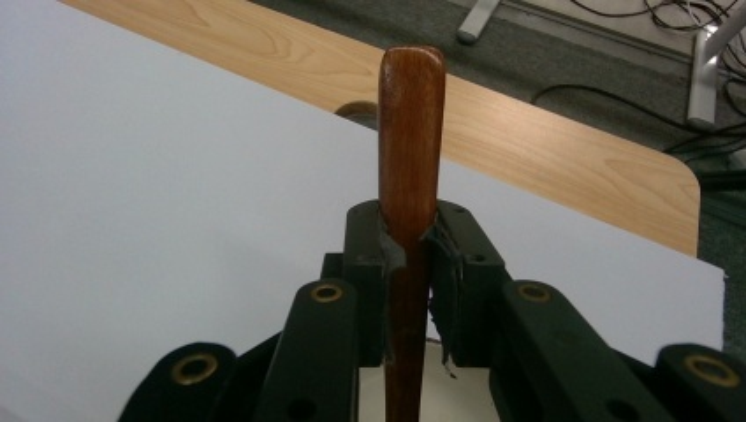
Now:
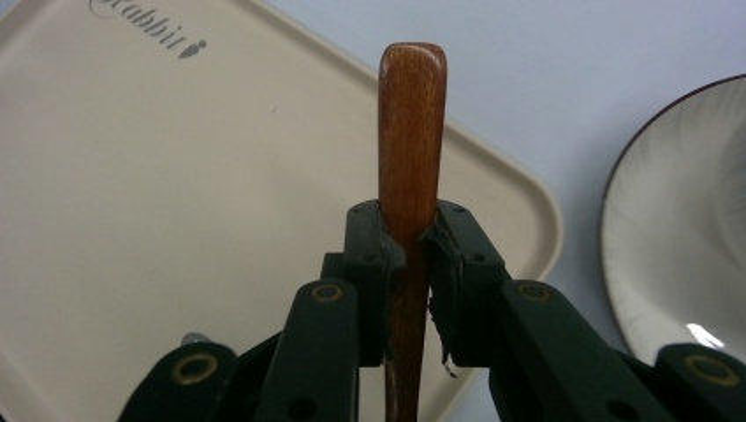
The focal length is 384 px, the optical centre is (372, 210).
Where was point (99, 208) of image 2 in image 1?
out of view
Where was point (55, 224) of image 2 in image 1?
out of view
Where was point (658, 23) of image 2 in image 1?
[285, 262]
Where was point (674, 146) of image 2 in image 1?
out of view
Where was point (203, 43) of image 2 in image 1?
out of view
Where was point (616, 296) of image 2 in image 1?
out of view
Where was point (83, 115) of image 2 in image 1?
out of view
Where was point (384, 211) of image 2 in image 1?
on the gripper
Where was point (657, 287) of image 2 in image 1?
out of view
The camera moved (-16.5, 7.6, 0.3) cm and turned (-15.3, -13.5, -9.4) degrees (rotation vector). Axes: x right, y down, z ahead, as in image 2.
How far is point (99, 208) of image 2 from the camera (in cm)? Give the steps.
Match in image 1: out of view, so can't triangulate
Estimated depth ≈ 23.4 cm
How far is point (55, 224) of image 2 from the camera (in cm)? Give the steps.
Match in image 1: out of view, so can't triangulate
Estimated depth ≈ 23.5 cm
